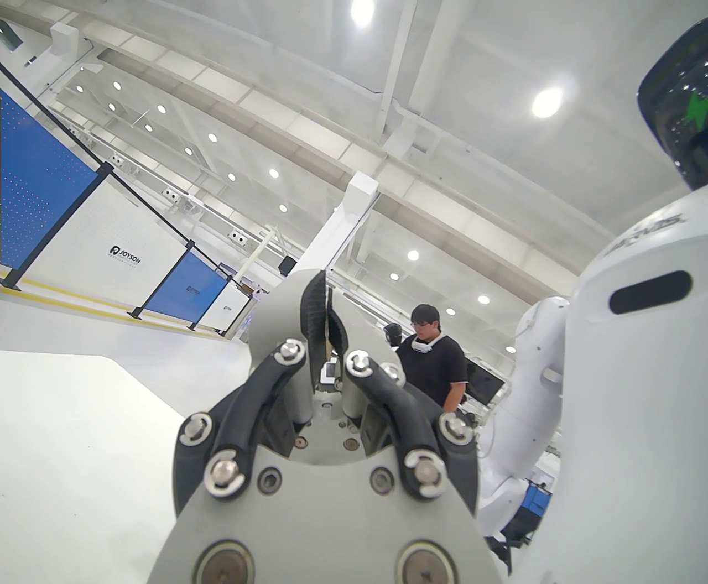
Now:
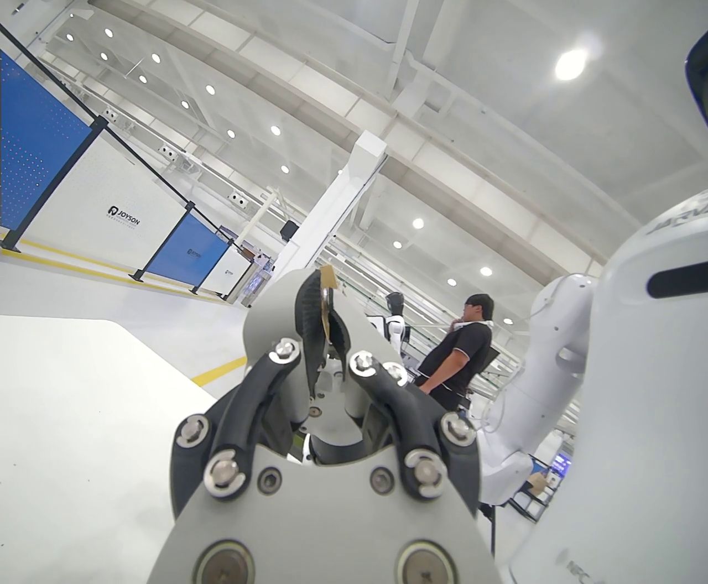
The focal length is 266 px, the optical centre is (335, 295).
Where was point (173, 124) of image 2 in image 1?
[177, 168]
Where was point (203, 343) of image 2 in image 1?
[200, 380]
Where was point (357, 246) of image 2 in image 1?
[355, 279]
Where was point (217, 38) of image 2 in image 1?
[219, 92]
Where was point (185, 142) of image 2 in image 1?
[187, 186]
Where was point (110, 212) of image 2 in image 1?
[112, 252]
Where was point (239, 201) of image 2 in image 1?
[238, 239]
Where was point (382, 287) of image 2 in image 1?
[381, 318]
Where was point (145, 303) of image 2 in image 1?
[142, 341]
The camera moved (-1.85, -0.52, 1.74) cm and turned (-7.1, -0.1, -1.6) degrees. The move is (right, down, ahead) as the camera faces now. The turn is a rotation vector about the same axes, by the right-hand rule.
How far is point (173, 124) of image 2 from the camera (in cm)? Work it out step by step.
In image 1: (177, 168)
Lens distortion: too large to triangulate
Depth: about 571.4 cm
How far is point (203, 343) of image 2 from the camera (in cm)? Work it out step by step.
In image 1: (200, 380)
Lens distortion: small
With the camera's turn undone = (200, 380) rotated by (7.1, 0.1, 1.6) degrees = (203, 341)
Disparity in y = 341 - 343 = -2 px, too small to triangulate
Depth: about 278.6 cm
